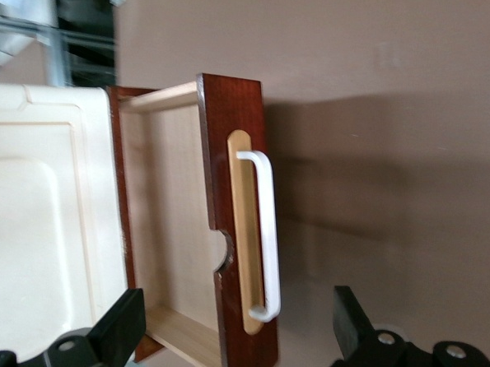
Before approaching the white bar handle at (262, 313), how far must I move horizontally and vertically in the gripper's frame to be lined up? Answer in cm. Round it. Go 1 centimetre right and 9 centimetres down.
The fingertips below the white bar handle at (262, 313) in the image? No.
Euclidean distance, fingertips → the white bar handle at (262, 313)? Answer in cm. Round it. 13 centimetres from the fingertips.
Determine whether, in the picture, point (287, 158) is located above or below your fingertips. In the picture, point (287, 158) is above the fingertips.
